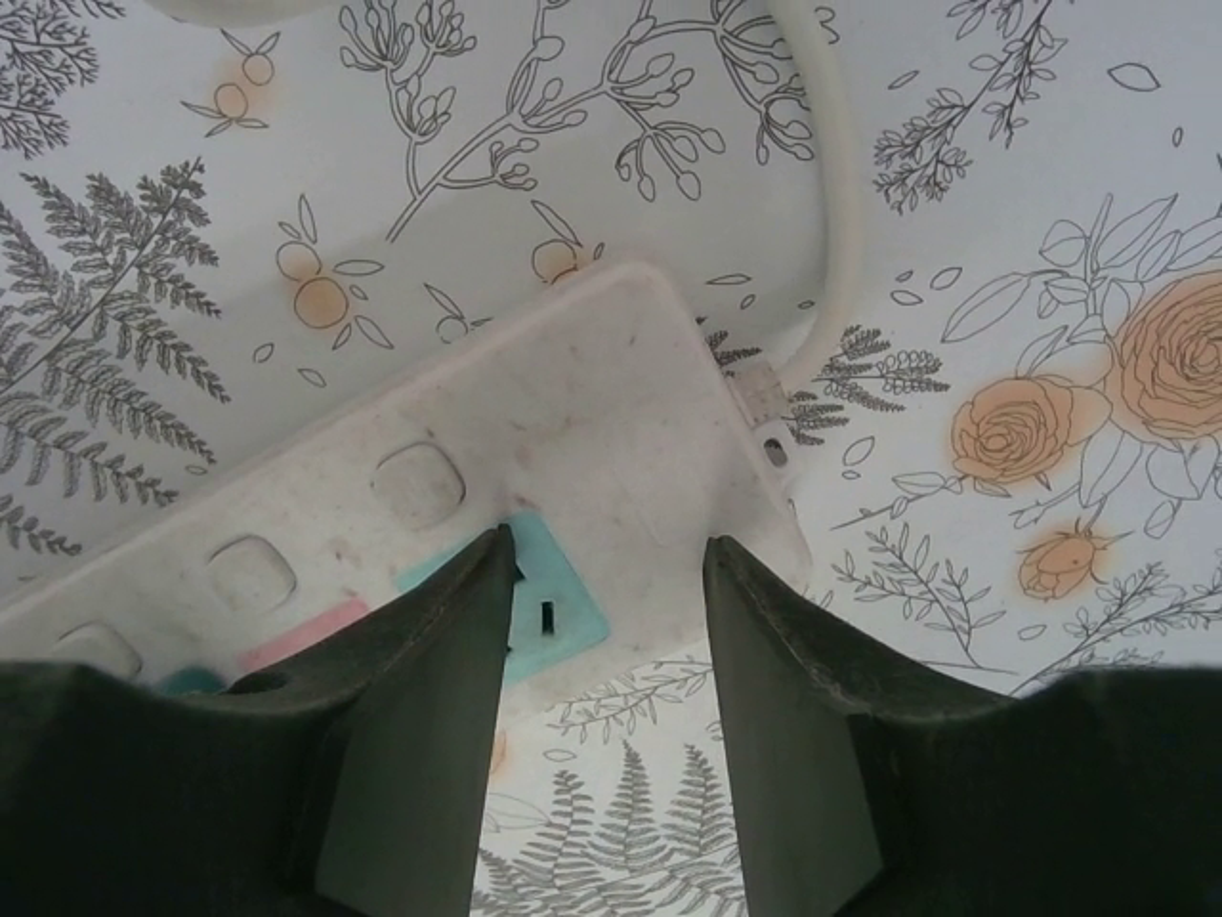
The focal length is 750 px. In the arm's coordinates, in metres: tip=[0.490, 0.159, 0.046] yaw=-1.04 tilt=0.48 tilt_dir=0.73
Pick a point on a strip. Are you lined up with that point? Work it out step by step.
Strip: pixel (573, 421)
Where the gripper would land: (612, 526)
Error right in the picture ≈ -0.008 m
Error up in the picture ≈ 0.023 m
Picture right, in the arm's axes = (cos(yaw), sin(yaw)) = (cos(-1.04), sin(-1.04)) = (0.506, -0.862)
Picture up, in the arm's axes = (-sin(yaw), cos(yaw)) = (0.862, 0.506)
Move = error right × picture right + error up × picture up = -0.008 × (0.506, -0.862) + 0.023 × (0.862, 0.506) = (0.016, 0.019) m
Goal = tip + move = (0.490, 0.159) + (0.016, 0.019) = (0.506, 0.178) m
Length of the move = √(0.016² + 0.019²) = 0.025 m
Lined up (within 0.02 m)? 0.025 ≥ 0.02, so no
